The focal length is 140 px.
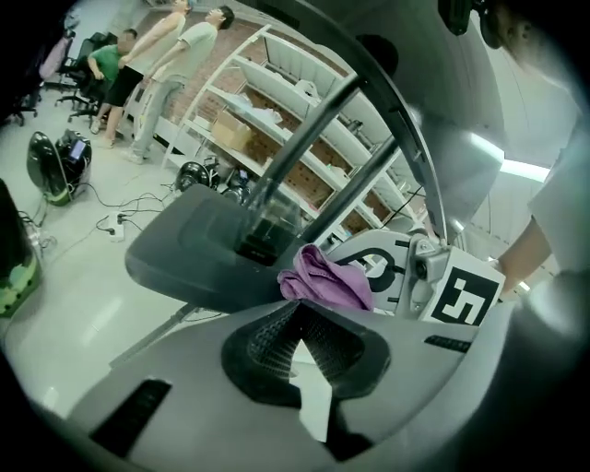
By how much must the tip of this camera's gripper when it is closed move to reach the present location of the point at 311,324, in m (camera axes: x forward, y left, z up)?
(-0.017, -0.003, -0.017)

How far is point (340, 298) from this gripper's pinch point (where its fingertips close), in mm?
36

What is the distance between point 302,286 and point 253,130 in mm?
2185

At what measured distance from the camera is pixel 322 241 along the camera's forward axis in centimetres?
161.2

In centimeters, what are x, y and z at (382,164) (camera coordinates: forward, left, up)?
(35.0, -25.5, 20.0)

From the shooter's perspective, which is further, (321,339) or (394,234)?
(394,234)

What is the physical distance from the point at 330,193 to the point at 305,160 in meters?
0.607

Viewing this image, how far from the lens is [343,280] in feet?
0.407

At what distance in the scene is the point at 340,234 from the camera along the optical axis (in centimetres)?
158.1

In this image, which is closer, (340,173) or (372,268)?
(340,173)

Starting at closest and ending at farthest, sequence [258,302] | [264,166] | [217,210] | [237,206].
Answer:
1. [258,302]
2. [217,210]
3. [237,206]
4. [264,166]

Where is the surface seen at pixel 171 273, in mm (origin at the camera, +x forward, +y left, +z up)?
(106, 122, -41)

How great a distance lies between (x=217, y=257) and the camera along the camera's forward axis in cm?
16.3

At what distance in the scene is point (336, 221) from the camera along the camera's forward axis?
152.0cm

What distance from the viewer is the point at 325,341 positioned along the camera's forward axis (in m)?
0.076

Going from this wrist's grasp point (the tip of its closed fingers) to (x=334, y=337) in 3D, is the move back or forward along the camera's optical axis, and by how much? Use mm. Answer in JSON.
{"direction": "back", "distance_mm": 41}

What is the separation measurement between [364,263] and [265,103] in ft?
8.682

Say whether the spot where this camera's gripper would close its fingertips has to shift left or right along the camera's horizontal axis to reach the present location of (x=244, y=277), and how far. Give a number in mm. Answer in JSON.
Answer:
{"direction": "left", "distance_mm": 76}

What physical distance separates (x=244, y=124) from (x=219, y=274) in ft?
4.578

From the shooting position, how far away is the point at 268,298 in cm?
17.5

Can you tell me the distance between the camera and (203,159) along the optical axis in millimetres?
1644

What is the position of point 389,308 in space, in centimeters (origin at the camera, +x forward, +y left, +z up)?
(13.2, -10.8, -8.9)

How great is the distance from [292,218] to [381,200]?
7.690ft

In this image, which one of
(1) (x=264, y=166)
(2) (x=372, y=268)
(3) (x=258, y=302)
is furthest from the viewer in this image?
(2) (x=372, y=268)

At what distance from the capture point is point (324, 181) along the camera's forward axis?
1.931 meters

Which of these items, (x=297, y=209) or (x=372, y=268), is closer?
(x=297, y=209)
